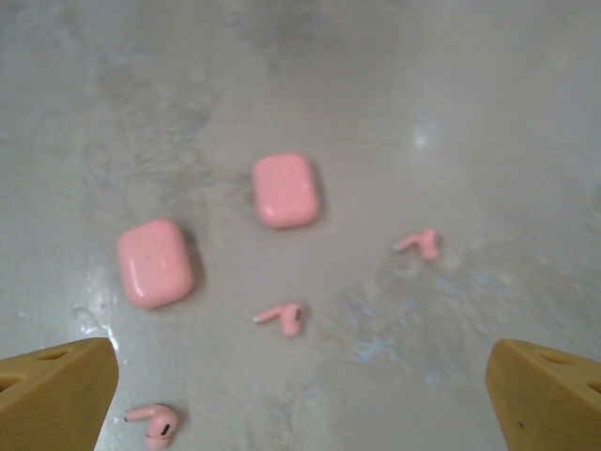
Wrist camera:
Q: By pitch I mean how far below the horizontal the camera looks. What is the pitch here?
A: 65 deg
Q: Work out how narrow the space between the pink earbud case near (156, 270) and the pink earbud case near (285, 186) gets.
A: 5.5 cm
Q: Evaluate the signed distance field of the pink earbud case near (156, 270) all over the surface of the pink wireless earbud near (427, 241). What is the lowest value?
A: 14.4 cm
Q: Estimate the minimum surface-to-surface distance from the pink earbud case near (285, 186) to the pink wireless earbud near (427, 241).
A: 6.1 cm
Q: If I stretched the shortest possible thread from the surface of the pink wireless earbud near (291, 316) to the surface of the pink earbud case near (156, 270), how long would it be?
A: 4.7 cm
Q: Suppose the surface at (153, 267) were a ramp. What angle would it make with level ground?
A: 5 deg
